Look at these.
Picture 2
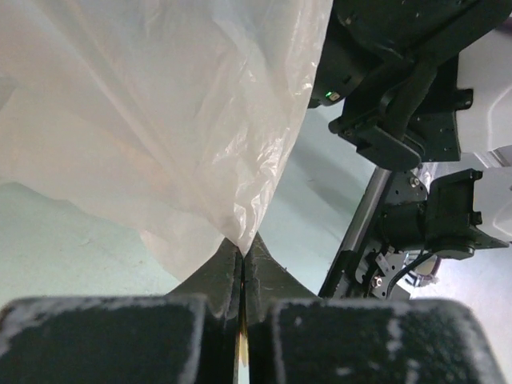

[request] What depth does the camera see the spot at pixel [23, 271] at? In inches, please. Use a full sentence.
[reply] Looking through the camera, the spot at pixel [23, 271] is about 11 inches away.
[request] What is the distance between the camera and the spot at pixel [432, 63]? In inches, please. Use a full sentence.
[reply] In this image, the depth of the spot at pixel [432, 63] is roughly 7 inches.
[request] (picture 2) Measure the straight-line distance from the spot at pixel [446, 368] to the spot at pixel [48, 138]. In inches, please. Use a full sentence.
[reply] In the real scene, the spot at pixel [446, 368] and the spot at pixel [48, 138] are separated by 13 inches, point to point.
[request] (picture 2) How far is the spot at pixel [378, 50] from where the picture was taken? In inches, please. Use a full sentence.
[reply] The distance between the camera and the spot at pixel [378, 50] comes out to 7 inches.
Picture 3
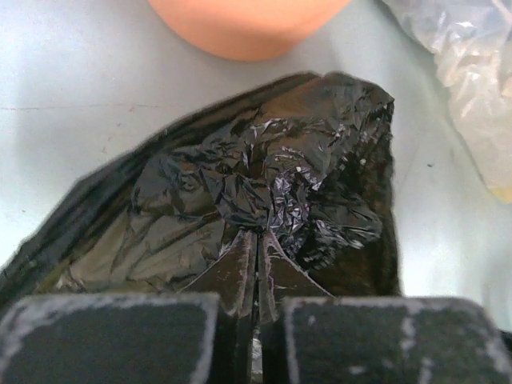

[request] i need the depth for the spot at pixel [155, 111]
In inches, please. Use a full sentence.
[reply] The range from the camera to the spot at pixel [155, 111] is 13 inches.
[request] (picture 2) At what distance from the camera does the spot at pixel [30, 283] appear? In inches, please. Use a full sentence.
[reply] Along the camera's viewing axis, the spot at pixel [30, 283] is 11 inches out.
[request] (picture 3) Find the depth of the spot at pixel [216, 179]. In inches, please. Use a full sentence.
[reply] The image puts the spot at pixel [216, 179] at a depth of 6 inches.
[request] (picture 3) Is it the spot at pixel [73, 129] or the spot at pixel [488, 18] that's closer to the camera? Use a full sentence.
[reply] In the depth comparison of the spot at pixel [73, 129] and the spot at pixel [488, 18], the closer one is the spot at pixel [73, 129].
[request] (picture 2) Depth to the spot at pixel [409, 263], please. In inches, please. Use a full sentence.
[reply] The camera depth at the spot at pixel [409, 263] is 19 inches.
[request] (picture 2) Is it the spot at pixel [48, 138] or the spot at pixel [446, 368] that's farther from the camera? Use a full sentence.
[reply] Between the spot at pixel [48, 138] and the spot at pixel [446, 368], the object deeper in the scene is the spot at pixel [48, 138].
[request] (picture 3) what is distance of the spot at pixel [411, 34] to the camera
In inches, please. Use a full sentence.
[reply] Measured from the camera, the spot at pixel [411, 34] is 16 inches away.
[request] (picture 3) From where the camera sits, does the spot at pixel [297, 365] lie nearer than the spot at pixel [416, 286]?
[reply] yes
